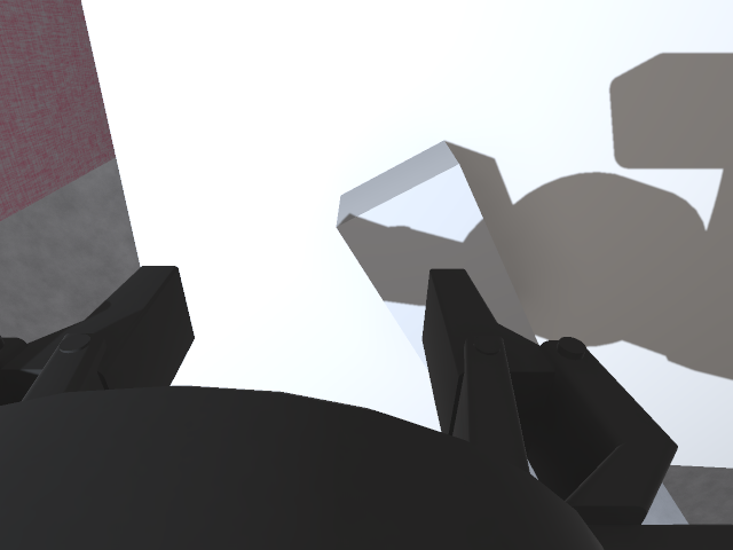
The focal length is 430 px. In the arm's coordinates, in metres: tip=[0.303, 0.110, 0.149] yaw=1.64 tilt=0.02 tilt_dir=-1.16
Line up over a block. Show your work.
Block: pixel (424, 235)
Going straight down, the gripper lands at: (333, 176)
Error right in the picture ≈ 0.039 m
Error up in the picture ≈ -0.012 m
Picture right, in the arm's axes = (cos(yaw), sin(yaw)) = (cos(1.64), sin(1.64)) = (-0.069, 0.998)
Picture up, in the arm's axes = (-sin(yaw), cos(yaw)) = (-0.998, -0.069)
Move = error right × picture right + error up × picture up = 0.039 × (-0.069, 0.998) + (-0.012) × (-0.998, -0.069) = (0.009, 0.040) m
New position = tip + move = (0.303, 0.110) + (0.009, 0.040) = (0.312, 0.150) m
Length of the move = √(0.009² + 0.040²) = 0.041 m
Already lined up (within 0.02 m)? 0.041 ≥ 0.02, so no
